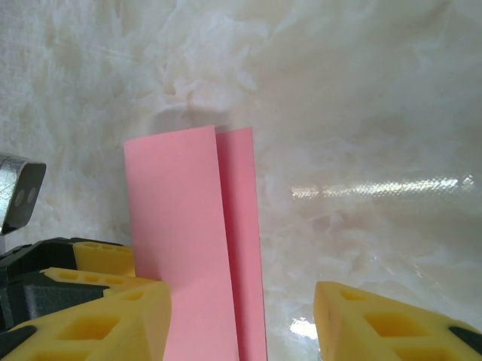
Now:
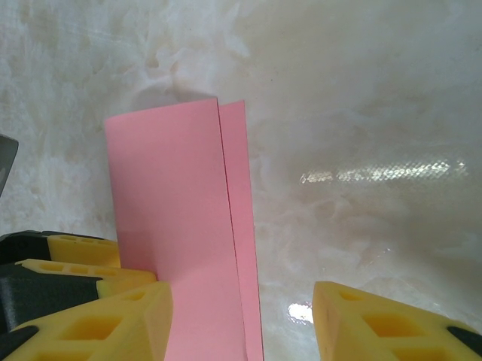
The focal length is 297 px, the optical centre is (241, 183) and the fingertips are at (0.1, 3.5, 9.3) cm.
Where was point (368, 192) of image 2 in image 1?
[357, 209]
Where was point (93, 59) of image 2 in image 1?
[114, 84]
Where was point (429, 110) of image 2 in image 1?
[406, 142]
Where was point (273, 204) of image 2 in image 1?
[277, 218]
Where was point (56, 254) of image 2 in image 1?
[80, 261]
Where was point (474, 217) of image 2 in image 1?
[443, 231]
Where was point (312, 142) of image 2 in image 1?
[310, 165]
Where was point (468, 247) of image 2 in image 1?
[439, 256]
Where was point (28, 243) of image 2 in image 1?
[56, 250]
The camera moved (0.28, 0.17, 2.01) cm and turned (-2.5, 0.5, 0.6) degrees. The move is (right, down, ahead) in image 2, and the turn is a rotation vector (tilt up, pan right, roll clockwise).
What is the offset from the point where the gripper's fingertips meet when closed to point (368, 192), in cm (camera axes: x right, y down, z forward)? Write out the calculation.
Match in image 1: (357, 209)
Lens distortion: small
Corrected for the turn = (357, 209) rotated by (2.5, -0.5, -0.6) degrees = (354, 195)
Parallax in x = 354 - 368 = -14 px
Pixels from centre = 354 - 241 = 113 px
Depth = (focal length * move right - pixels from centre * move ahead) / parallax = (297 * 0.28 - 113 * 2.01) / (-14) = (83.16 - 227.13) / (-14) = -143.97 / (-14) = 10.3 cm
Right of the camera = (x - centre x) * depth / focal length = (368 - 241) * 10.3 / 297 = 4.4 cm
Down from the camera = (y - centre y) * depth / focal length = (192 - 183) * 10.3 / 297 = 0.3 cm
Offset = (right, down, depth) - fingertips = (4.4, 0.3, 10.3) - (0.1, 3.5, 9.3) = (4.3, -3.2, 1.0) cm
Between the fingers? no
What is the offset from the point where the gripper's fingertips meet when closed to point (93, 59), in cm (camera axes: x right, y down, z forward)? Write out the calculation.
Match in image 1: (114, 84)
Lens distortion: small
Corrected for the turn = (114, 84) rotated by (2.5, -0.5, -0.6) degrees = (108, 70)
Parallax in x = 108 - 93 = 15 px
Pixels from centre = 108 - 241 = -133 px
Depth = (focal length * move right - pixels from centre * move ahead) / parallax = (297 * 0.28 - (-133) * 2.01) / 15 = (83.16 - (-267.33)) / 15 = 350.49 / 15 = 23.4 cm
Right of the camera: about -11.9 cm
Down from the camera: about -9.9 cm
Offset = (right, down, depth) - fingertips = (-11.9, -9.9, 23.4) - (0.1, 3.5, 9.3) = (-12.0, -13.4, 14.1) cm
Between the fingers? no
